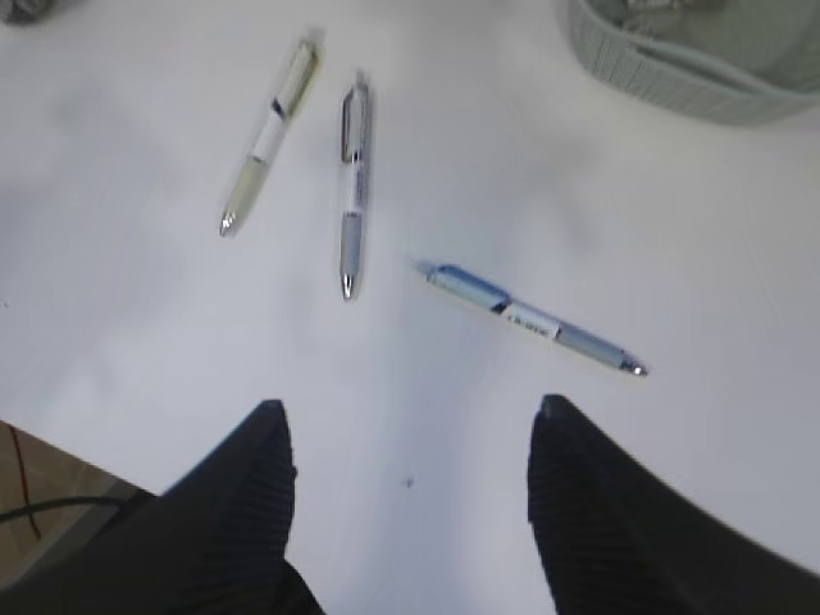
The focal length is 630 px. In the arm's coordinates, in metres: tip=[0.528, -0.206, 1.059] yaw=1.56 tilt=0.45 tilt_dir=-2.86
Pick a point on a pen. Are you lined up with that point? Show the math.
Pen: pixel (451, 278)
Spot straight below the gripper: (456, 324)
Gap right in the picture ≈ -0.003 m
Gap up in the picture ≈ 0.029 m
Picture right, in the arm's axes = (cos(yaw), sin(yaw)) = (cos(1.56), sin(1.56)) = (0.011, 1.000)
Picture up, in the arm's axes = (-sin(yaw), cos(yaw)) = (-1.000, 0.011)
Move = gap right × picture right + gap up × picture up = -0.003 × (0.011, 1.000) + 0.029 × (-1.000, 0.011) = (-0.029, -0.003) m
Goal = tip + move = (0.528, -0.206) + (-0.029, -0.003) = (0.499, -0.209) m
Length of the move = √((-0.029)² + (-0.003)²) = 0.029 m
Lined up (within 0.02 m)? 0.029 ≥ 0.02, so no
